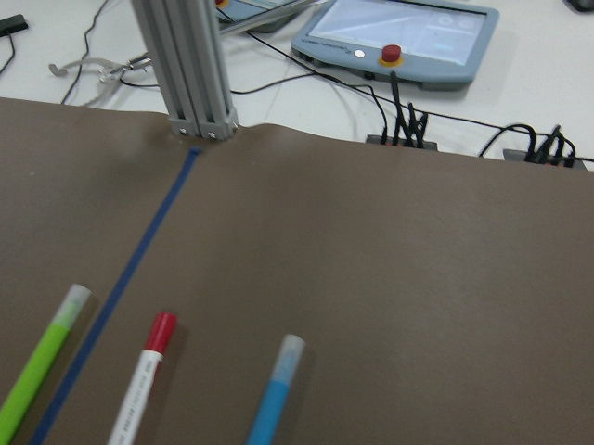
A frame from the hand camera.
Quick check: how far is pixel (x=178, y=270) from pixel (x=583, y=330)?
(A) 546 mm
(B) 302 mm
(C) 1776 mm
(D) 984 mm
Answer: B
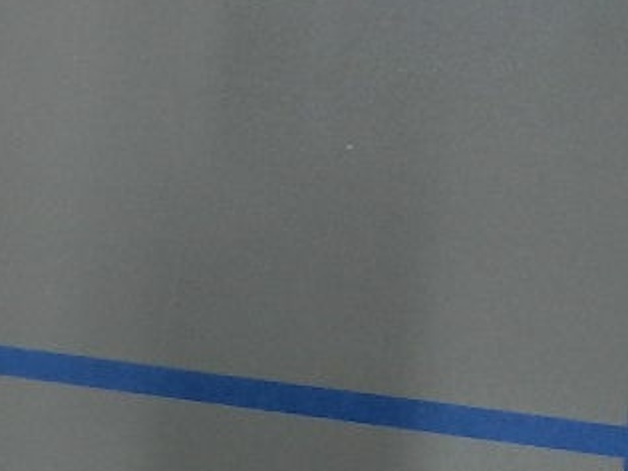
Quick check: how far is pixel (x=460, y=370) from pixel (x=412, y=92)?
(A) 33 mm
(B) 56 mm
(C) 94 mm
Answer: C
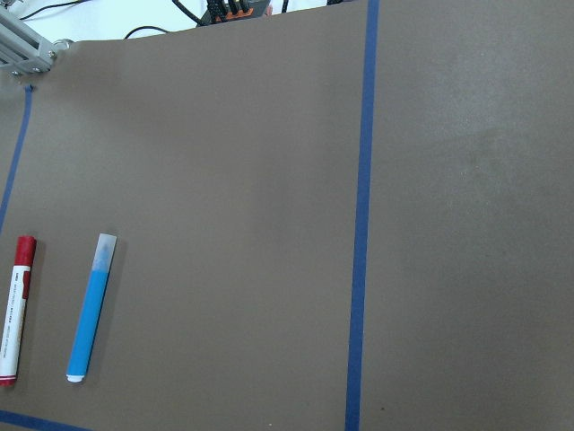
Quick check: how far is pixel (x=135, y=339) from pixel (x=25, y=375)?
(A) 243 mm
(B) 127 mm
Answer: B
